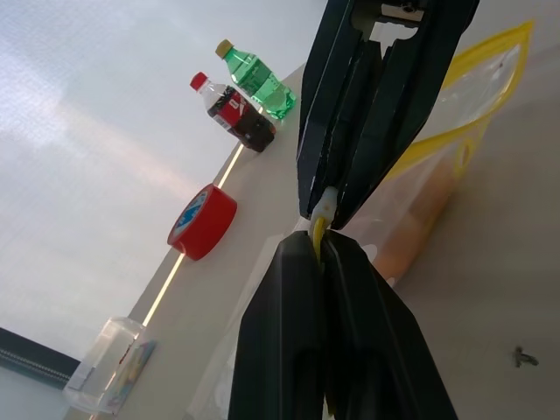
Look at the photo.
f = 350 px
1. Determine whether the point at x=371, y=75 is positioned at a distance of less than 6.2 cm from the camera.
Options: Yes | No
No
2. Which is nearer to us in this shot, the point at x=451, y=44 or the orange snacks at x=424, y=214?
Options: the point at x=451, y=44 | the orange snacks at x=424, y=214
the point at x=451, y=44
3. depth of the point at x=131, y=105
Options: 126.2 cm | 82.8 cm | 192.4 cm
82.8 cm
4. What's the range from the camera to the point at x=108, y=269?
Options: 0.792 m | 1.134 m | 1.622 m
0.792 m
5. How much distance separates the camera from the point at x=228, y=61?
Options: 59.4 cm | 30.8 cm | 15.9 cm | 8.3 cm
59.4 cm
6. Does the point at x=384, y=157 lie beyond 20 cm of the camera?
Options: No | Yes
No
